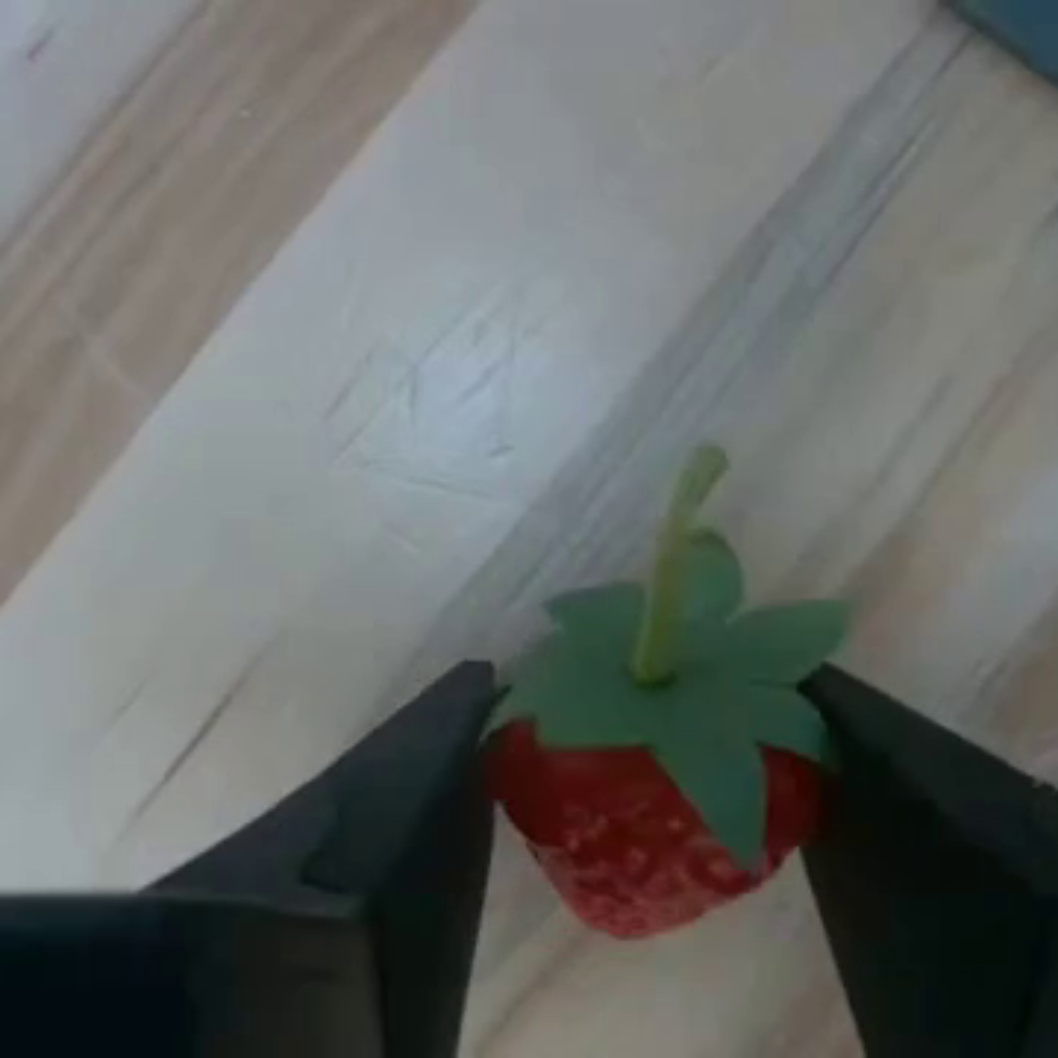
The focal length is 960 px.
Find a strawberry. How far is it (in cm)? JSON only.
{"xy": [656, 747], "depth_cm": 9.0}
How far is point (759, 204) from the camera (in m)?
0.106
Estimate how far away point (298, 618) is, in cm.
10.9
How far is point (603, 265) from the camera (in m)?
0.107
